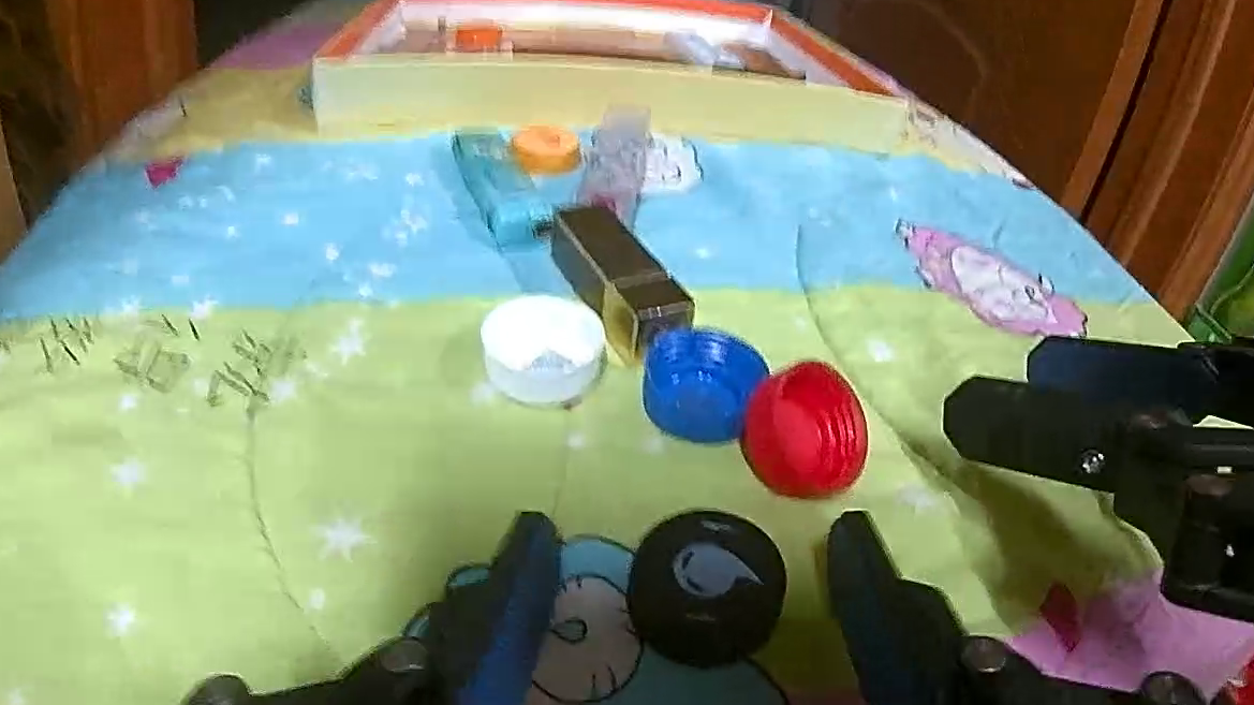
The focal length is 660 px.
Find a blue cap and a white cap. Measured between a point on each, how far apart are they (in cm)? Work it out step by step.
Blue cap: at (699, 385), depth ≈ 15.2 cm
White cap: at (541, 350), depth ≈ 15.6 cm
Difference in the image plane ≈ 3.9 cm
Depth difference = 15.6 - 15.2 = 0.4 cm
Total distance = √(difference in the image plane² + depth difference²) = √(3.9² + 0.4²) = 3.9 cm
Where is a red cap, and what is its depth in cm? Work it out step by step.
Pixel: (803, 430)
Edges: (804, 362), (804, 499)
Size in pixels = 499 - 362 = 137 px
True size ≈ 3.1 cm
Depth = focal length × true size / size in pixels = 660 × 3.1 / 137 = 14.9 cm
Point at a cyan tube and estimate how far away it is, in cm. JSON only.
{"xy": [501, 192], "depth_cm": 21.5}
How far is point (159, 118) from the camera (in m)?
0.246
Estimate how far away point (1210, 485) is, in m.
0.073
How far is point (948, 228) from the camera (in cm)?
28.2
